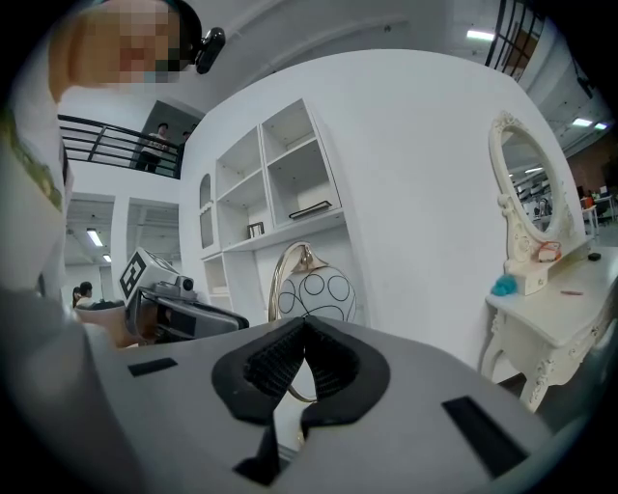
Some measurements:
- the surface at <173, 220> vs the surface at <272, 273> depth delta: 1448 mm
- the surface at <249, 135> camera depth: 717 mm
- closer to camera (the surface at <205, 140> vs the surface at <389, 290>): the surface at <389, 290>
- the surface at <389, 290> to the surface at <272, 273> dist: 685 mm
